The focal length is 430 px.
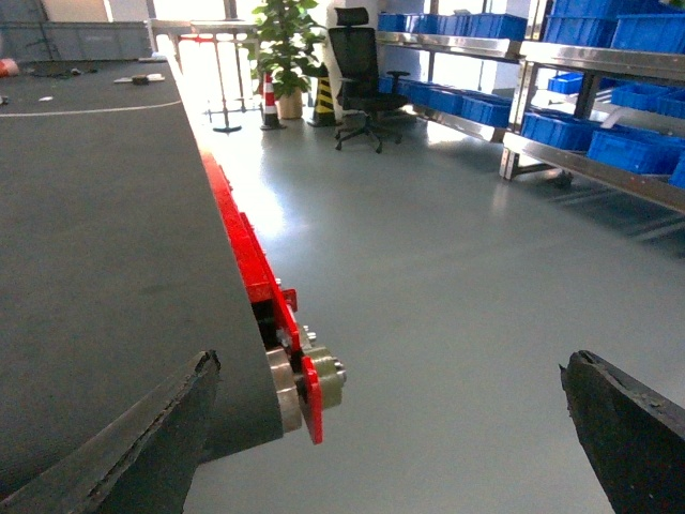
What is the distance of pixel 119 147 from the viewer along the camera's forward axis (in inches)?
40.73

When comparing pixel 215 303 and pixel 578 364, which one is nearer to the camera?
pixel 578 364

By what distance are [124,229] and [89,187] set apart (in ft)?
0.742

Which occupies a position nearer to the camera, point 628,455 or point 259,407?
point 628,455

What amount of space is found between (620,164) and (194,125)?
2134mm

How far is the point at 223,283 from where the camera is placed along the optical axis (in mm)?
528

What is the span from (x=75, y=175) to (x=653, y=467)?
3.347ft

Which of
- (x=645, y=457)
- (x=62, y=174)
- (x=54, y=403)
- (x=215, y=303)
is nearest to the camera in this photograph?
(x=645, y=457)

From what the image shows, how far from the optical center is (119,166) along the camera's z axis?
91.1 centimetres

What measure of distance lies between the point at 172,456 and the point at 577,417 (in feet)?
0.275

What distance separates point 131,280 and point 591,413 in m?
0.551

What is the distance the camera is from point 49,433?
0.349 metres

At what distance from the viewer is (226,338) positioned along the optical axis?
1.455 feet

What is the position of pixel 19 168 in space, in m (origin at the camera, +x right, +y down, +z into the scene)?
(-0.690, -0.204, 0.894)

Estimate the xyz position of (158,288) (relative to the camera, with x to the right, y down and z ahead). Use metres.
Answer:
(-0.231, 0.027, 0.519)

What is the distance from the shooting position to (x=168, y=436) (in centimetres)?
7.7

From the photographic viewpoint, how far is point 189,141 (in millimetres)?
1074

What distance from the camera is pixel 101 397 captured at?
377 millimetres

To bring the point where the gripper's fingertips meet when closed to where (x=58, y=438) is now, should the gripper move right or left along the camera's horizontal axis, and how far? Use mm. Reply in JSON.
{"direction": "left", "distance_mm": 246}

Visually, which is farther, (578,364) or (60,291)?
(60,291)

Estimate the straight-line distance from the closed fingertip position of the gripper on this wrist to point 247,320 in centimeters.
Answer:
38.7

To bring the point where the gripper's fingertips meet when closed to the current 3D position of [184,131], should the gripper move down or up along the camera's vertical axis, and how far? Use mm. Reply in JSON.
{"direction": "up", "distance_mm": 388}

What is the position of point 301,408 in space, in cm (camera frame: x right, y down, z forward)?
(-5.0, 14.6, 44.2)

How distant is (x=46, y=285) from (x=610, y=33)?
2.738 metres

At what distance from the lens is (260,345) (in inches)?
17.23

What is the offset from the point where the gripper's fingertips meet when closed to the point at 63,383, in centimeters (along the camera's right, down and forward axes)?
(-26.9, 8.4, 28.7)

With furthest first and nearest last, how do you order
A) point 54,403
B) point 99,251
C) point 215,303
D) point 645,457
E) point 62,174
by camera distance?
point 62,174 > point 99,251 > point 215,303 > point 54,403 > point 645,457
